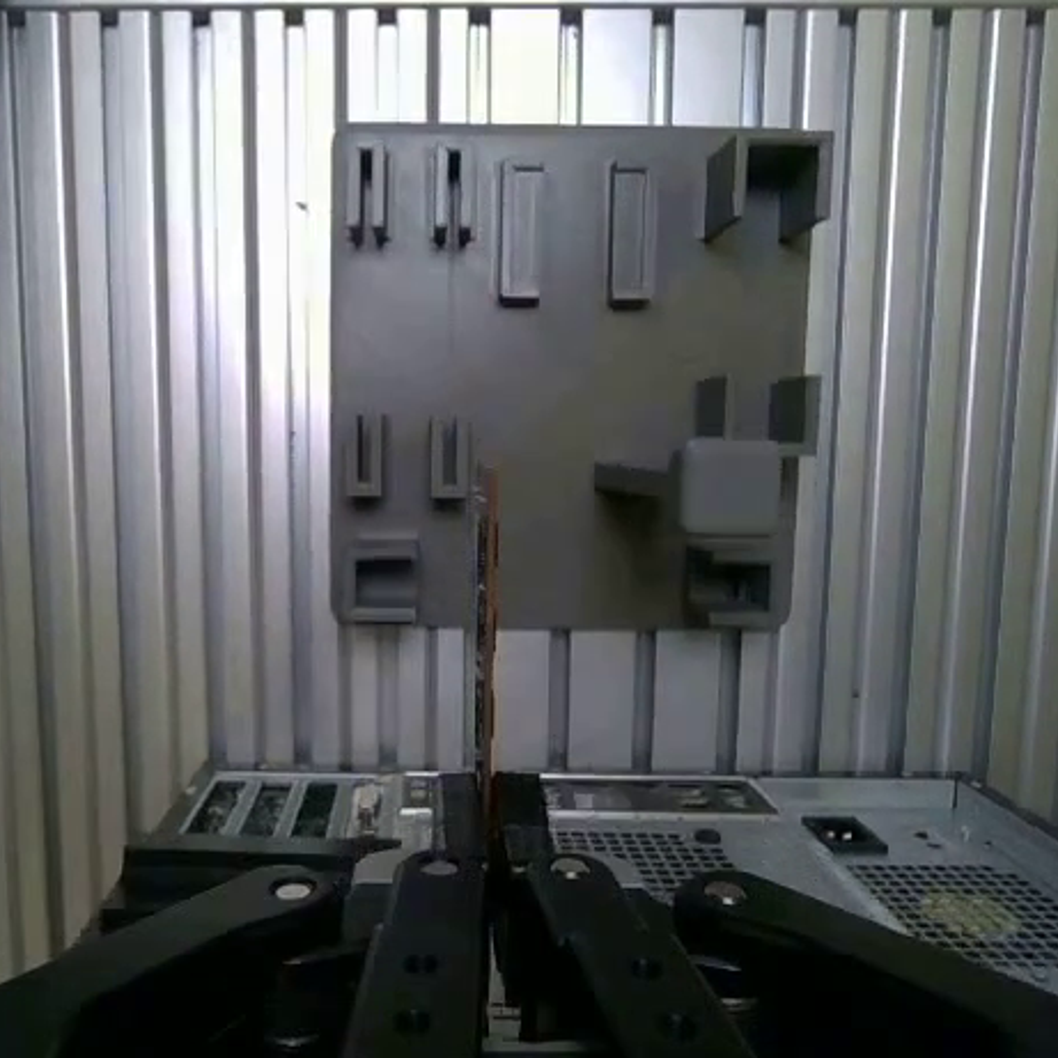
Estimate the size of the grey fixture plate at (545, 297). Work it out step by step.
True size: about 21.4 cm
Opposite edges: (569, 627), (583, 129)
Size in pixels = sqrt((583 - 569)^2 + (627 - 129)^2) = 498 px
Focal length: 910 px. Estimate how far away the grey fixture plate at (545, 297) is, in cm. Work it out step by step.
Depth = focal length * true size / size in pixels = 910 * 21.4 / 498 = 39.1 cm
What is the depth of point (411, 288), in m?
0.39
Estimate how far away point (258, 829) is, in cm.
34.9
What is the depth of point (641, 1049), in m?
0.08
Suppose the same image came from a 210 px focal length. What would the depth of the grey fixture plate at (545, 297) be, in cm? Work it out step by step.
Depth = focal length * true size / size in pixels = 210 * 21.4 / 498 = 9.0 cm
